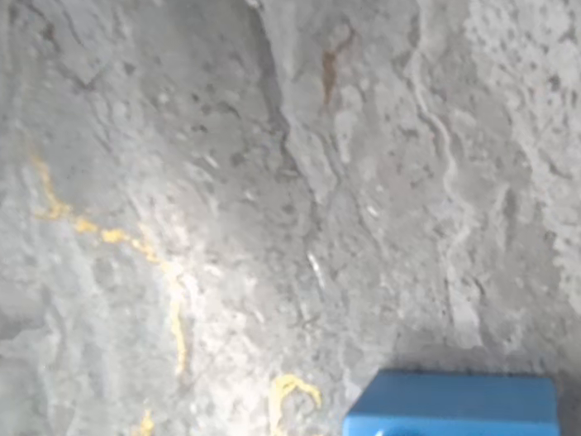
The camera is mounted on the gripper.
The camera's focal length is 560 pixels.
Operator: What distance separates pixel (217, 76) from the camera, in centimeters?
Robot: Roughly 10.0 cm
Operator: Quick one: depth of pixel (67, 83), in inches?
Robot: Roughly 4.3 in
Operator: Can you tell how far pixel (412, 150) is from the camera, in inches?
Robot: Roughly 3.6 in
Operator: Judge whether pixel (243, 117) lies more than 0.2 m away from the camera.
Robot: No
